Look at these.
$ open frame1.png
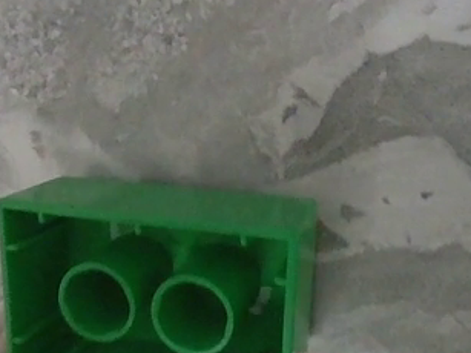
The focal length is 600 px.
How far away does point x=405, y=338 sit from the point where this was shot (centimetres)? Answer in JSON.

{"value_cm": 10.5}

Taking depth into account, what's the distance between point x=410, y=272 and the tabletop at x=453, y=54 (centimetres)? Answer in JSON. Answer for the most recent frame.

{"value_cm": 3.7}

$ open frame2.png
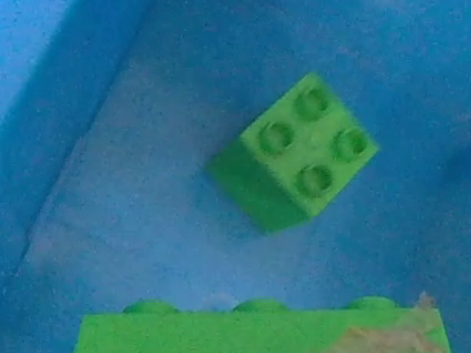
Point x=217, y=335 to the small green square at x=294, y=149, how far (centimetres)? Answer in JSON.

{"value_cm": 10.0}

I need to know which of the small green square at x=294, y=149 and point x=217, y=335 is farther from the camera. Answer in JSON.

{"value": "small green square at x=294, y=149"}

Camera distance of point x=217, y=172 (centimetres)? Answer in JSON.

{"value_cm": 19.5}

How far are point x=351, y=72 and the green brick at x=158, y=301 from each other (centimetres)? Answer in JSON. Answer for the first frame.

{"value_cm": 4.9}

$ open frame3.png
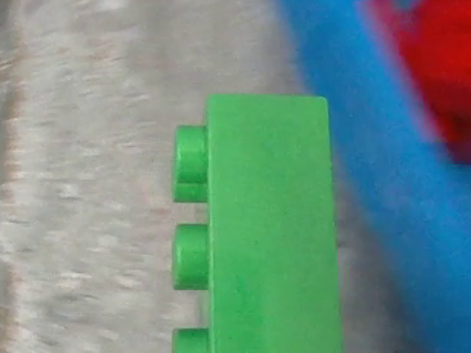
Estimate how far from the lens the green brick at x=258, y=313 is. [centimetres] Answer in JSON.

{"value_cm": 8.5}

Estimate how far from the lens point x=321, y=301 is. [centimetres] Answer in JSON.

{"value_cm": 8.6}

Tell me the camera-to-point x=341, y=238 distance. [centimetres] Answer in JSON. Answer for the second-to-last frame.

{"value_cm": 21.2}

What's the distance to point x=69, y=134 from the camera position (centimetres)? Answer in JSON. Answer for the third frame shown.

{"value_cm": 21.7}

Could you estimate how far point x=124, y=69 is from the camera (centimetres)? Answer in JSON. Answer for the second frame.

{"value_cm": 19.8}

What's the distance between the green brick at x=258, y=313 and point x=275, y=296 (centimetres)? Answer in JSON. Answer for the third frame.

{"value_cm": 0.3}

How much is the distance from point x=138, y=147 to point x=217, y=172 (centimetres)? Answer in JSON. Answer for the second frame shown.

{"value_cm": 2.6}

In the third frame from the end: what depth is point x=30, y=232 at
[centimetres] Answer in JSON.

{"value_cm": 10.4}

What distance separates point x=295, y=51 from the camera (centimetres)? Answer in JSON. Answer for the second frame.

{"value_cm": 21.5}

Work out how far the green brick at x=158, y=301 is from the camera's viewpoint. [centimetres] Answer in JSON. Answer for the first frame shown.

{"value_cm": 9.5}

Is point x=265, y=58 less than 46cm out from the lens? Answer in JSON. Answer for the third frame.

{"value": true}

